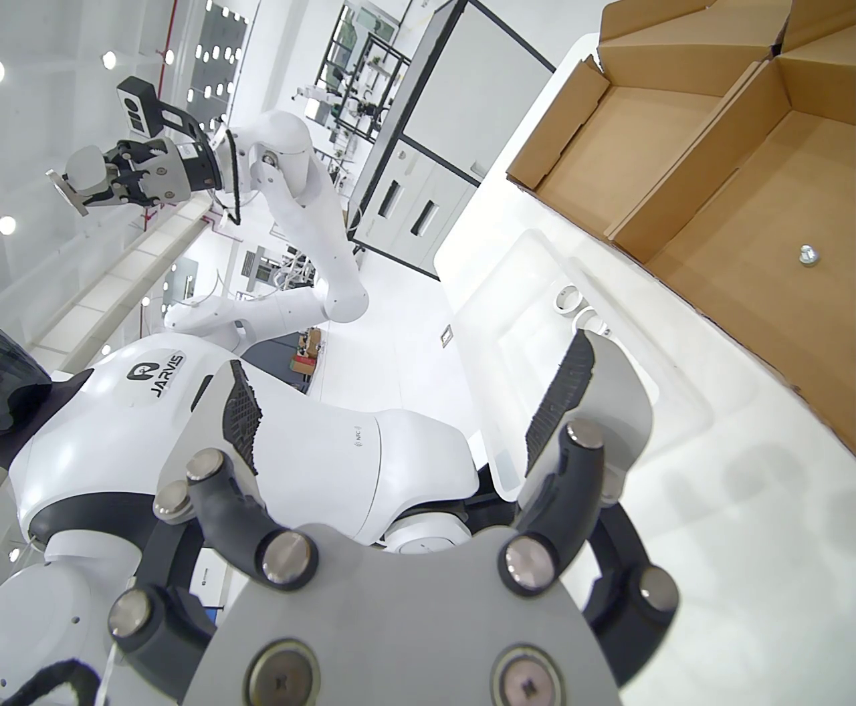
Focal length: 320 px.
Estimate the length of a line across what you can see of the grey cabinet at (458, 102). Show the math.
Physical size ~ 72.6 cm
Endpoints: (373, 250), (505, 23)
Apparent size = sqrt((505 - 373)**2 + (250 - 23)**2) = 263 px
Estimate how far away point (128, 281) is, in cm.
483.3
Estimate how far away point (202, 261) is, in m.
5.518
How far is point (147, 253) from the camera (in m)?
5.083
